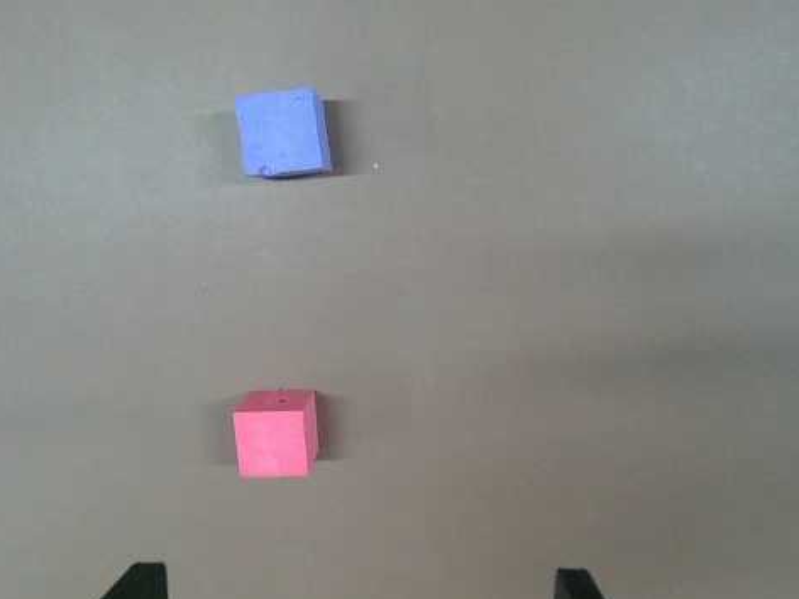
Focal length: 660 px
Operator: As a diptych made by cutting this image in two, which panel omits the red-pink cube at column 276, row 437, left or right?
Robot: right
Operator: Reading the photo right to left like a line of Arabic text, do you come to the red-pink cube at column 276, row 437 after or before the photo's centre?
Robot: after
